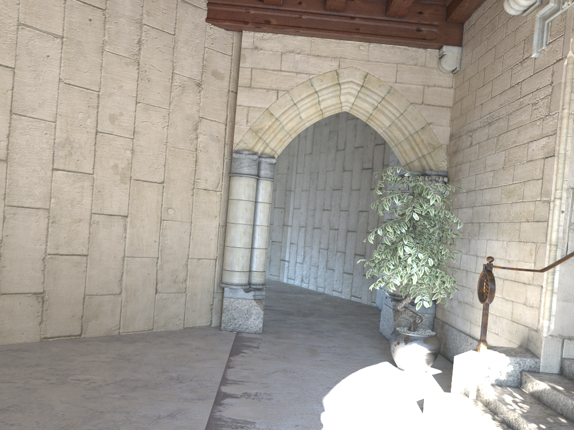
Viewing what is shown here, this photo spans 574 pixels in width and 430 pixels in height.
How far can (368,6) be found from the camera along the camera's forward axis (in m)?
5.04

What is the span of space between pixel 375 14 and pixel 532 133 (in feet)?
7.20

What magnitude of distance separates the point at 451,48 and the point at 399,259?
2.37 metres

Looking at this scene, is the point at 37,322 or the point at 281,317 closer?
the point at 37,322

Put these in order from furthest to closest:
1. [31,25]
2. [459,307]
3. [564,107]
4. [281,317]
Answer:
[281,317]
[459,307]
[31,25]
[564,107]

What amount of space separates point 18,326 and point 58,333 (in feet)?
1.01

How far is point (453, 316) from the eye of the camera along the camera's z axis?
4603 mm

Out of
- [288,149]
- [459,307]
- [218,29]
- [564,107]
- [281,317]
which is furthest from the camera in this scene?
[288,149]

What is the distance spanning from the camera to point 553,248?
3.15m

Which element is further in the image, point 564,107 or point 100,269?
point 100,269

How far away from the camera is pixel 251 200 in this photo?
5064mm

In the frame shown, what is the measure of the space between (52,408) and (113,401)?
0.32 metres

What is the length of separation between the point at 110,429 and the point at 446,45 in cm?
443

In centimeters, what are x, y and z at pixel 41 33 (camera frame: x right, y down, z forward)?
(-186, -137, 396)

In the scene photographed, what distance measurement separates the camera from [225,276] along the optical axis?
503cm

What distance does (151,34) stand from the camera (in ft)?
15.1

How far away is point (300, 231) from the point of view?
9640 mm

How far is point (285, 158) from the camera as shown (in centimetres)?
1024

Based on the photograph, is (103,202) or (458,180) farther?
(458,180)

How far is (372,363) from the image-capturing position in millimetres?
4208

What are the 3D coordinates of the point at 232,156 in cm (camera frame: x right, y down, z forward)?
(-53, -57, 503)

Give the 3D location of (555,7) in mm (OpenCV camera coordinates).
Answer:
(1712, -1319, 3366)

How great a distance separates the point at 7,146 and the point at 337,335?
3414mm
